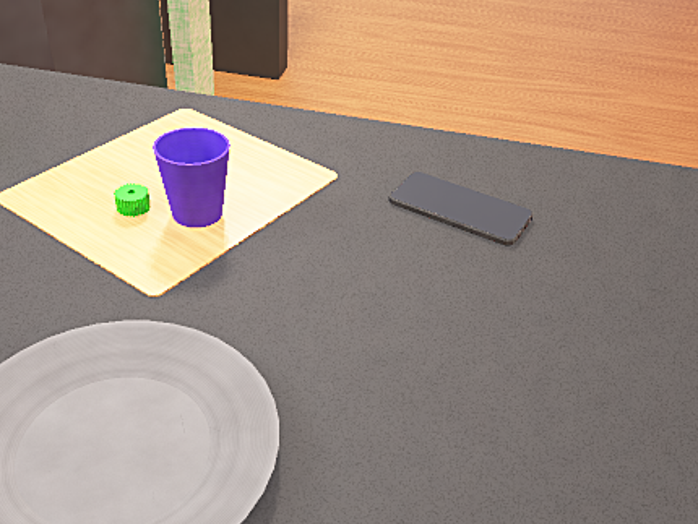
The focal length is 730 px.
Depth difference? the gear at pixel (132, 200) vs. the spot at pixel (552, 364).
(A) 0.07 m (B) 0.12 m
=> (B)
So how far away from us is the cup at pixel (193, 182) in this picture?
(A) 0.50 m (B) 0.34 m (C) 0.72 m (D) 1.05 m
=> (C)
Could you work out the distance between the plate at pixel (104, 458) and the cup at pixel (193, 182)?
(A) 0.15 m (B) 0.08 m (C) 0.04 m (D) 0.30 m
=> (D)
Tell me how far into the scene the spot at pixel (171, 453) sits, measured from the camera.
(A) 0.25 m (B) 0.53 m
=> (B)
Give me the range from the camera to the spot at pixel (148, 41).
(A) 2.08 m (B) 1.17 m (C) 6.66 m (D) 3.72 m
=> (A)
